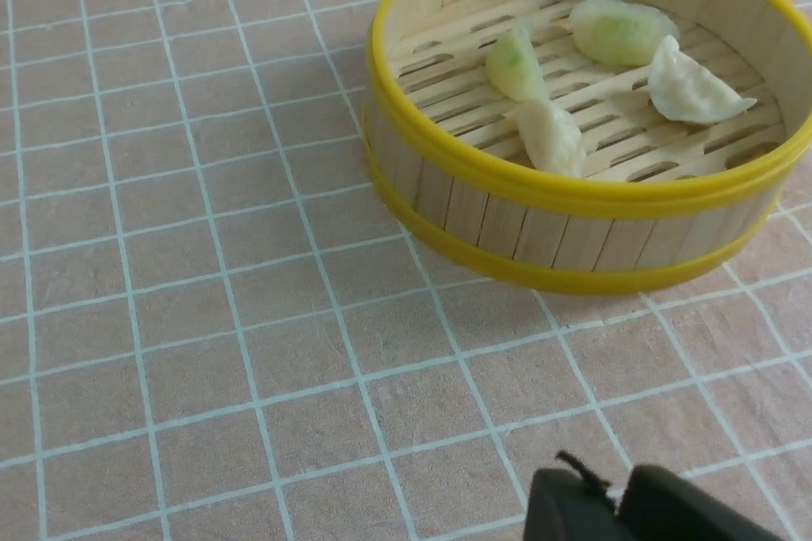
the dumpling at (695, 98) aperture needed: 0.03 meters
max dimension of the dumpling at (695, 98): 0.05 meters
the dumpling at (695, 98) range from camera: 0.40 meters
